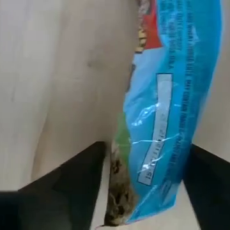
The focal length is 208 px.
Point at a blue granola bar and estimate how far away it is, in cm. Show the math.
Pixel: (168, 121)
Edge pixels: (123, 104), (198, 118)
Size in the image = √((198 − 123)² + (118 − 104)²) = 76 px
Actual size ≈ 3.1 cm
Depth = focal length × actual size / size in the image = 208 × 3.1 / 76 = 8.5 cm
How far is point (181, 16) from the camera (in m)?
0.07
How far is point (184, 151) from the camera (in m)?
0.09
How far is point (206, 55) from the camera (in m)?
0.08
